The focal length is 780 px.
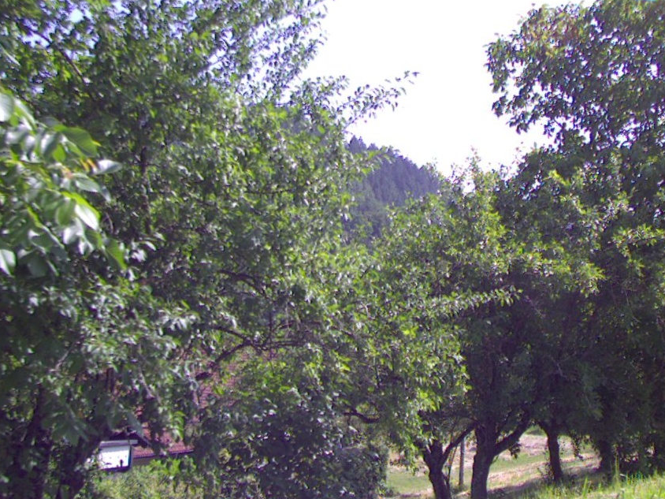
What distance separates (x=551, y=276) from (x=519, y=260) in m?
0.57

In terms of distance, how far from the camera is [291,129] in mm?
5275

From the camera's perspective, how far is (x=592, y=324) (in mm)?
10981

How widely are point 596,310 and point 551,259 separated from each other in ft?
10.3

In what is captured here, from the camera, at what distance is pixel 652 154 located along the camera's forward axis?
10582 mm

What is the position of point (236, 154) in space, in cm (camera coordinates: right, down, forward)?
(-77, -72, 631)

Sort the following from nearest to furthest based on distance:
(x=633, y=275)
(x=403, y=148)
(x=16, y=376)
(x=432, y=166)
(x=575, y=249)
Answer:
1. (x=16, y=376)
2. (x=403, y=148)
3. (x=575, y=249)
4. (x=432, y=166)
5. (x=633, y=275)

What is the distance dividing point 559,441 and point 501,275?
1209 centimetres

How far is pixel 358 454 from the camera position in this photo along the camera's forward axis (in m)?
32.2

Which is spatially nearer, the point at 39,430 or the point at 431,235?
the point at 39,430

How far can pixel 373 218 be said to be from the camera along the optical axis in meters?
8.52

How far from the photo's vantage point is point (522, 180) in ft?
36.4

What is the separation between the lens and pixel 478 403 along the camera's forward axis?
11865 mm

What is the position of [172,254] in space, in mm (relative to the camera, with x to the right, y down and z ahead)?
(-1171, 37, 5723)

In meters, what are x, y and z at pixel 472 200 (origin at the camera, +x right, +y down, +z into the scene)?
(1.68, -0.56, 9.51)

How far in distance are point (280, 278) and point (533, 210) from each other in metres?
4.93

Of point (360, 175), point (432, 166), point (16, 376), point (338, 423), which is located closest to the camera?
point (16, 376)

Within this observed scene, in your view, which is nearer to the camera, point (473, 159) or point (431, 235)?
point (431, 235)

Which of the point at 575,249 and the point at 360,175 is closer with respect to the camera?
the point at 360,175

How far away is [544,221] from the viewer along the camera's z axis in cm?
973

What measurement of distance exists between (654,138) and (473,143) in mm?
3887

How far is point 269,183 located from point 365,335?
7.68 feet

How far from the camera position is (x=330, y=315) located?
6.36 metres
